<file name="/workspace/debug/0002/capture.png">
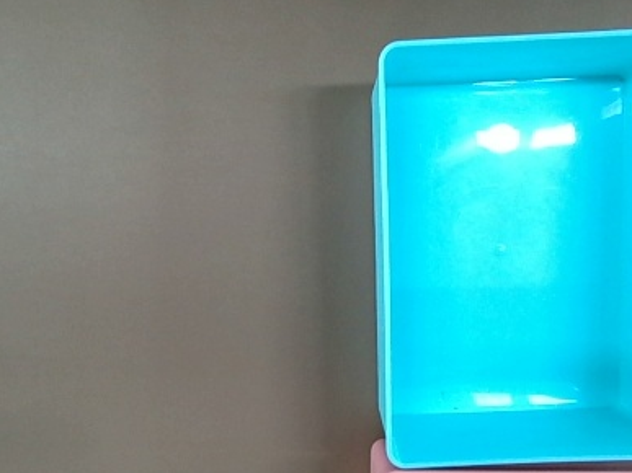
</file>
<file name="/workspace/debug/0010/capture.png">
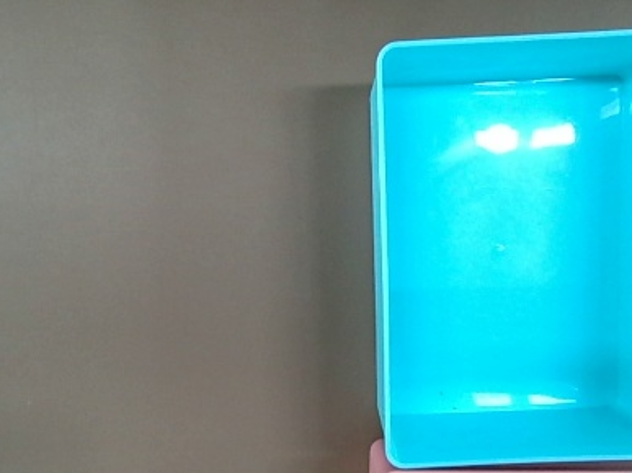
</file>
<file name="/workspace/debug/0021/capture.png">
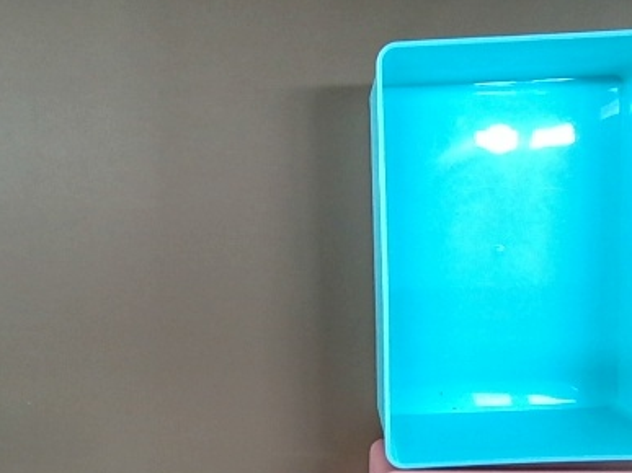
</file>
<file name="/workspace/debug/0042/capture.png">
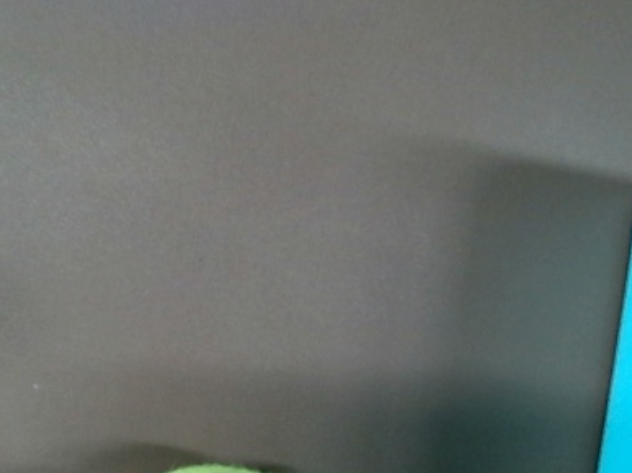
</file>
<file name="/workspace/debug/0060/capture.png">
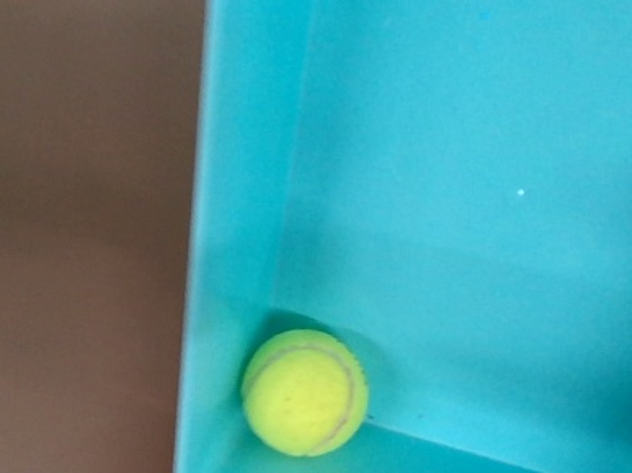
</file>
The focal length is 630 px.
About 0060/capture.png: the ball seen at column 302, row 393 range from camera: 301 mm
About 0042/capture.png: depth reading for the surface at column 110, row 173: 164 mm
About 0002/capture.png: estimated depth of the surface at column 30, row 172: 555 mm
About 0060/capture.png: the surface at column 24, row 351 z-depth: 404 mm
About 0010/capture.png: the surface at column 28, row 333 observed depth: 558 mm
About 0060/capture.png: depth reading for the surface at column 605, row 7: 266 mm
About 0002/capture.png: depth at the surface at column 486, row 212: 582 mm
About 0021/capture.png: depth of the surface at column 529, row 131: 584 mm
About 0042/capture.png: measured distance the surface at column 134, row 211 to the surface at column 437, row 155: 85 mm
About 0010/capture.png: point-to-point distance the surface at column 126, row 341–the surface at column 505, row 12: 445 mm
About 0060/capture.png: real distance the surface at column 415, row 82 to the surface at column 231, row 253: 112 mm
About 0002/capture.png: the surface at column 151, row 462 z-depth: 568 mm
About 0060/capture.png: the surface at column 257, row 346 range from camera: 344 mm
